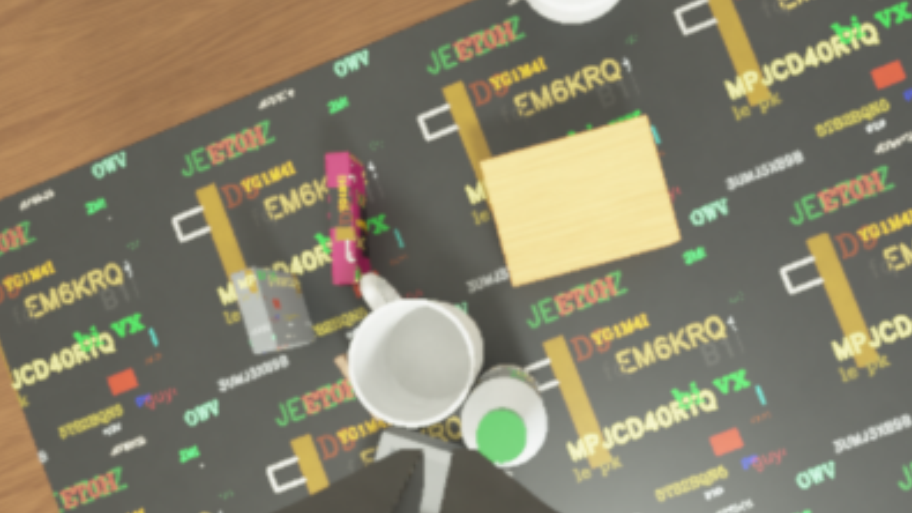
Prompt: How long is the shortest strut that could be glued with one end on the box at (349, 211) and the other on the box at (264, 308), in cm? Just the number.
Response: 3.9

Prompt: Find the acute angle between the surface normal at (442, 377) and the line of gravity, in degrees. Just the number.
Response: 0

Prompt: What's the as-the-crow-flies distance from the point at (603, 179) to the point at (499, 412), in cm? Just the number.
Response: 18.9

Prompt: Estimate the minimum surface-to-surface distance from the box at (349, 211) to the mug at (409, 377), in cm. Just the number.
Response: 1.0

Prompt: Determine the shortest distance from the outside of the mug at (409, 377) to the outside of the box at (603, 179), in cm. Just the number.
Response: 4.3

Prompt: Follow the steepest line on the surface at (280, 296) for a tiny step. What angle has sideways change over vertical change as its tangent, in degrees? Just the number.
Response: 0

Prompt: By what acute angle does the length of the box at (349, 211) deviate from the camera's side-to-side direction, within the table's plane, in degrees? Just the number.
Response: 86

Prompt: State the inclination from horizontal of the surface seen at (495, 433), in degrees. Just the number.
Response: 1

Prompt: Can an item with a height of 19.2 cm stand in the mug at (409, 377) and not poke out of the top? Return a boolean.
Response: False

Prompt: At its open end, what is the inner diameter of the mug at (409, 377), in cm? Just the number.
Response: 7.6

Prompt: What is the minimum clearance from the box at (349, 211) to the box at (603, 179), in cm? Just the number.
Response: 9.7

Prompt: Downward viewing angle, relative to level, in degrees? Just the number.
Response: 82

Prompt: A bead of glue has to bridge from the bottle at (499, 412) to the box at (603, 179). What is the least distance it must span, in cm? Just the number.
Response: 6.3

